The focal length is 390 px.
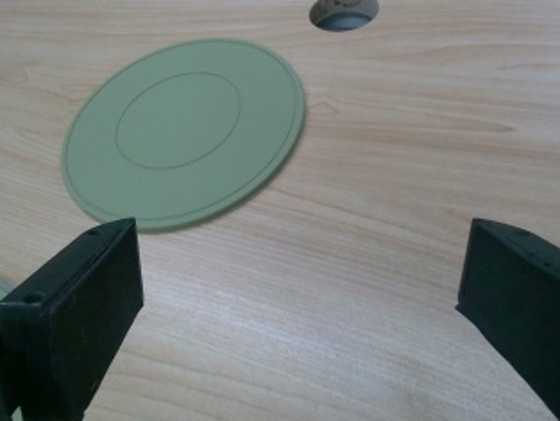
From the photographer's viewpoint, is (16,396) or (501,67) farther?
(501,67)

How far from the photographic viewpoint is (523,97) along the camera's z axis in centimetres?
21.6

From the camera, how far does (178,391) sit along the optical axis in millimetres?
165

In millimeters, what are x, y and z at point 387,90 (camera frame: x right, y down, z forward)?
(64, -72, 236)

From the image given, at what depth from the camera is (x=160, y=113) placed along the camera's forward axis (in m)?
0.26

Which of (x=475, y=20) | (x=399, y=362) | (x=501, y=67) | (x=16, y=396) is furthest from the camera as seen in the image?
(x=475, y=20)

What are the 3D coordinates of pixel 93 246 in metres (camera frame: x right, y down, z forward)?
(-0.038, 0.007, 0.078)

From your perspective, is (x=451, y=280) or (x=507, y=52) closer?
(x=451, y=280)

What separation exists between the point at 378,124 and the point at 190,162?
11.1 cm

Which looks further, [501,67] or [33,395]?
[501,67]

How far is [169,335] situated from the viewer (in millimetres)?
178

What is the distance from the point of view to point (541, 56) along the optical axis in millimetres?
230

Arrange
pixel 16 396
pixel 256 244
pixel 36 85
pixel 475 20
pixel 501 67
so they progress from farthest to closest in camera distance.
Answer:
pixel 36 85 > pixel 475 20 > pixel 501 67 > pixel 256 244 > pixel 16 396

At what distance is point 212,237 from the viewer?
0.664 ft

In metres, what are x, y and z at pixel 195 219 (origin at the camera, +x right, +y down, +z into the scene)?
(-0.045, 0.005, 0.207)

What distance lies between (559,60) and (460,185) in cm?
10.7

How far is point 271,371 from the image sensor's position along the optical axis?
0.537ft

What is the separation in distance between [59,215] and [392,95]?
8.28 inches

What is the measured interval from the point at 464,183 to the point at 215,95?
16.1cm

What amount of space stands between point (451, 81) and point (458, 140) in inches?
1.78

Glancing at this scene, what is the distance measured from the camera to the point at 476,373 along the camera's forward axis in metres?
0.15

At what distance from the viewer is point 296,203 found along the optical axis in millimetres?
205

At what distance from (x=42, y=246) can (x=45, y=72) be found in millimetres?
170
